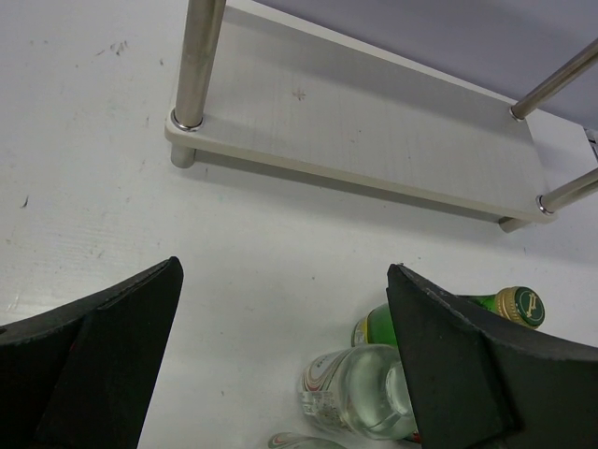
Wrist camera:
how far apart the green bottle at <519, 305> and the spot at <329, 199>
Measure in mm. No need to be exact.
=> 251 millimetres
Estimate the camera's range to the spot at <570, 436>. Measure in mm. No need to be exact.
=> 55 millimetres
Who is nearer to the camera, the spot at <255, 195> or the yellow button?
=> I can't tell, because I don't see any yellow button.
